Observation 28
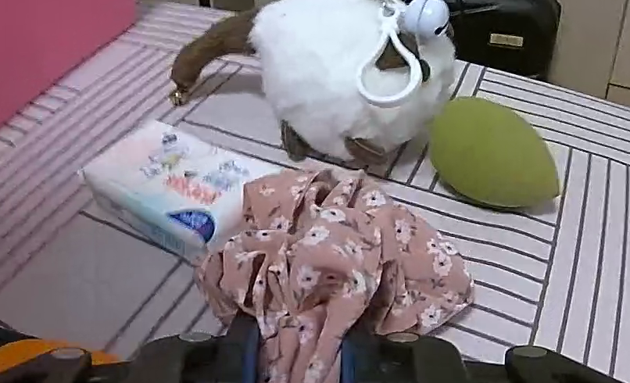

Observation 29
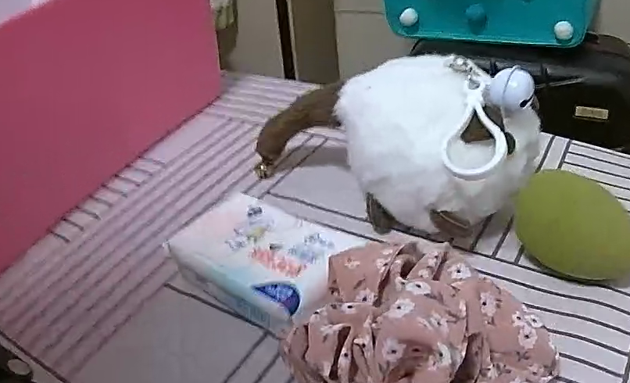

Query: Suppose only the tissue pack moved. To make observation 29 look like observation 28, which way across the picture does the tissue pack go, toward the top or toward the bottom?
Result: toward the top
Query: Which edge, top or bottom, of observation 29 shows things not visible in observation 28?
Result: top
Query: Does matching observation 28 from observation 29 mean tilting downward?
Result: yes
